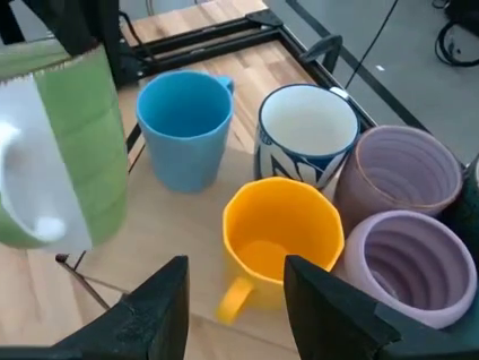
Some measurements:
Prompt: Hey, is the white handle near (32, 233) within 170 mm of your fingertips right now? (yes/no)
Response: Yes

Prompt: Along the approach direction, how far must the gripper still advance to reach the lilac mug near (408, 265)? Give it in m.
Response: Approximately 0.159 m

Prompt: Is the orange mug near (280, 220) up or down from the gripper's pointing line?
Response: Down

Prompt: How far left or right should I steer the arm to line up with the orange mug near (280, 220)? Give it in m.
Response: Right by 0.055 m

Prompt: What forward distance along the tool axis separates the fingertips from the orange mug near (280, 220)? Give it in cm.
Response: Approximately 20.3 cm

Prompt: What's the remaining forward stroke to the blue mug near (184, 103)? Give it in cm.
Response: Approximately 29.3 cm

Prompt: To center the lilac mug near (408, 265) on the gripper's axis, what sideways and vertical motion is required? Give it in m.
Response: Right by 0.150 m, then down by 0.090 m

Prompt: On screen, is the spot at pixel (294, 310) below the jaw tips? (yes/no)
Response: Yes

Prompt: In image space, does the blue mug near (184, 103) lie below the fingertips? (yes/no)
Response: No

